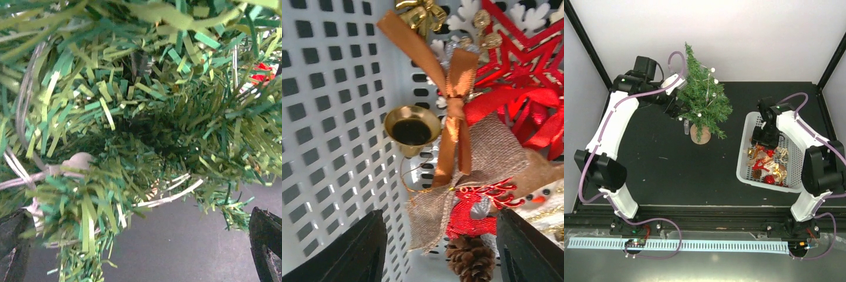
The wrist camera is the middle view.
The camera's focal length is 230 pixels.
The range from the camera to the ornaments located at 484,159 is 0.141 m.
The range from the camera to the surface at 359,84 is 0.125 m.
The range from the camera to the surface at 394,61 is 0.146 m.
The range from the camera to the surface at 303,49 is 0.095 m.
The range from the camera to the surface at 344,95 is 0.118 m.
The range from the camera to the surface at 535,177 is 0.143 m.
